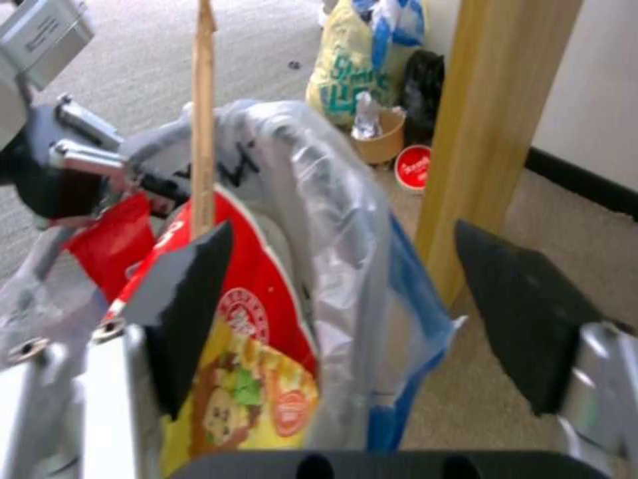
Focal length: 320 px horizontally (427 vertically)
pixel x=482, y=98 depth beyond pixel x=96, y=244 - 0.12 metres
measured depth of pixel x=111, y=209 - 0.20 metres
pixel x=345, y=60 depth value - 0.92 metres
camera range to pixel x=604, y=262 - 0.68 metres
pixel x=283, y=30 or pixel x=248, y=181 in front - pixel x=248, y=181
